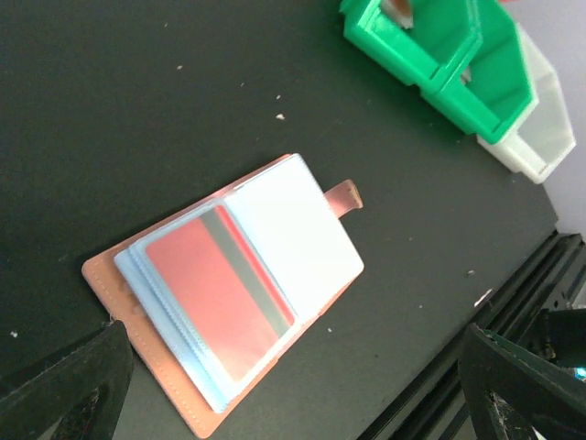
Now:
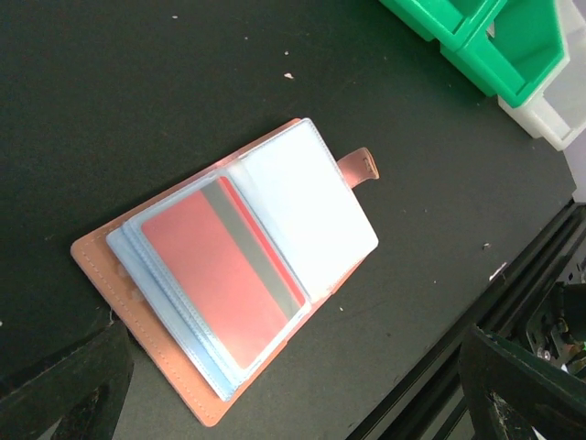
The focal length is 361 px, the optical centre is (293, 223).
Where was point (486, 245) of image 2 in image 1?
[471, 272]
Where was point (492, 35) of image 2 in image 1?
[468, 80]
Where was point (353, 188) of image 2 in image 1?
[340, 217]
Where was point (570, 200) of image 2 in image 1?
[554, 231]
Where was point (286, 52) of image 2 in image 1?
[278, 96]
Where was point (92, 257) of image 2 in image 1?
[101, 275]
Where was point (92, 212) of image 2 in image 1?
[101, 235]
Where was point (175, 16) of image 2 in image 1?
[180, 67]
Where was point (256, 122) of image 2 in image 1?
[251, 157]
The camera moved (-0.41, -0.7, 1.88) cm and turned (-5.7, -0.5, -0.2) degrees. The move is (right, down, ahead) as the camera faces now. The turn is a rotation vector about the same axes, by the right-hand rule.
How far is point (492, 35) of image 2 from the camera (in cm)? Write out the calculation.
In image 1: (468, 80)
Lens distortion: small
Corrected for the turn = (468, 80) rotated by (5.7, 0.5, 0.2) degrees = (481, 37)
Shift in x = 481 - 492 = -11 px
Pixels from centre = 481 - 293 = 188 px
Depth = (focal length × move right - pixels from centre × move ahead) / shift = (361 × (-0.41) - 188 × 1.88) / (-11) = (-148.01 - 353.44) / (-11) = -501.45 / (-11) = 45.6 cm
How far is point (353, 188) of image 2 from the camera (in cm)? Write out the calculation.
In image 1: (340, 217)
Lens distortion: small
Corrected for the turn = (340, 217) rotated by (5.7, 0.5, 0.2) degrees = (344, 181)
Shift in x = 344 - 353 = -9 px, too small to triangulate
Depth ≈ 26.1 cm
